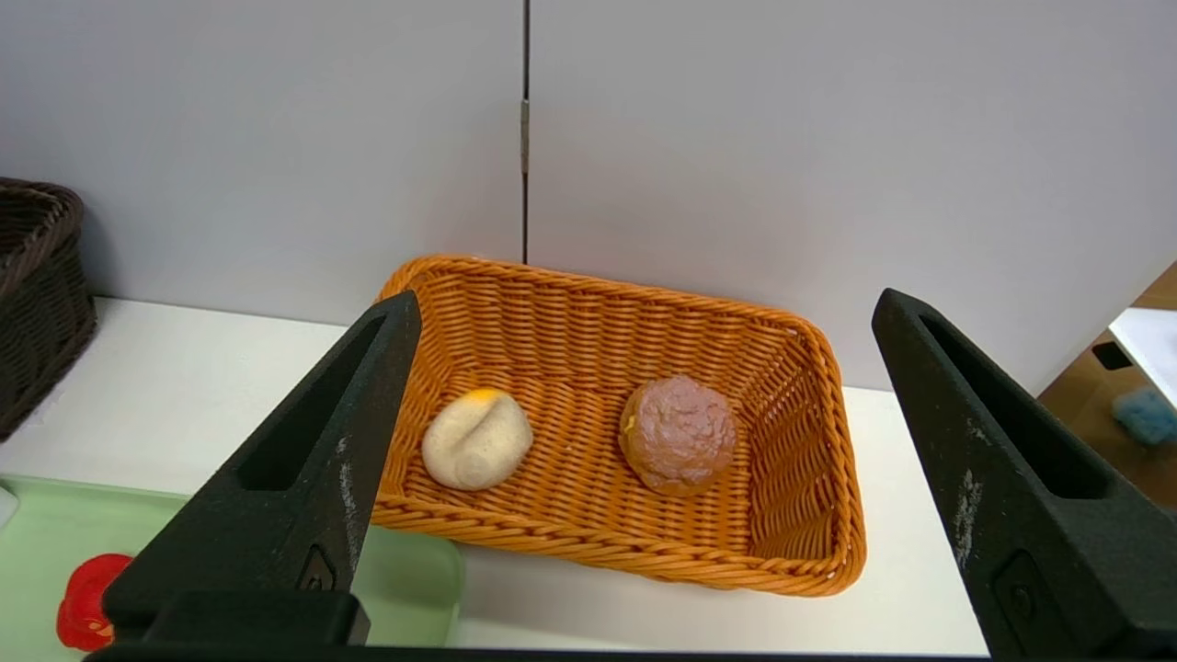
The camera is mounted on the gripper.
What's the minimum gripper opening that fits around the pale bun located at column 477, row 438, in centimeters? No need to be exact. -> Approximately 7 centimeters.
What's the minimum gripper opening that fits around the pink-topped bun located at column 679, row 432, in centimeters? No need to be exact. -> Approximately 7 centimeters.
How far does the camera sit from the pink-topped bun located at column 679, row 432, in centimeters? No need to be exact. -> Approximately 36 centimeters.
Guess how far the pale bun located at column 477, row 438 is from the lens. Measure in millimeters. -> Approximately 360 millimeters.
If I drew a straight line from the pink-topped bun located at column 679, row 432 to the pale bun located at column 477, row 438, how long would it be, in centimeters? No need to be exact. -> Approximately 12 centimeters.
